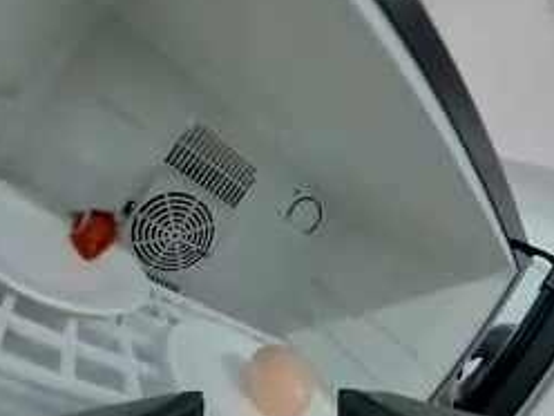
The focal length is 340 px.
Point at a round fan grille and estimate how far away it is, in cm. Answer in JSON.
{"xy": [170, 229], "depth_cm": 30.6}
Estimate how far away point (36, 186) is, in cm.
24.8
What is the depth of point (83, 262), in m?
0.220
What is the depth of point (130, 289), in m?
0.223
